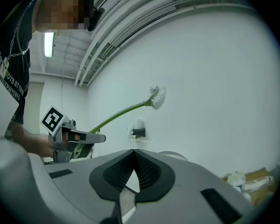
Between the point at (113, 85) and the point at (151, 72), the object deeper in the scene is the point at (113, 85).
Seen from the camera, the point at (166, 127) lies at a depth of 56.5 cm.
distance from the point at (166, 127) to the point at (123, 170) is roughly 55.1 cm
